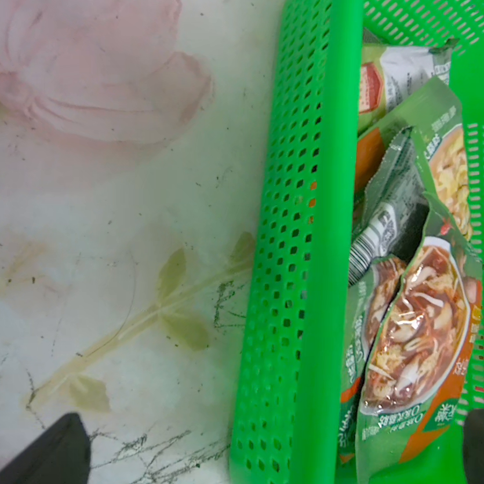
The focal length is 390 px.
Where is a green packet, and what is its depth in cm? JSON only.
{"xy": [417, 367], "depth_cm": 22.7}
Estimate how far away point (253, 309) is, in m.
0.201
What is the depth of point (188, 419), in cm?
19.0
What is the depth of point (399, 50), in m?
0.228
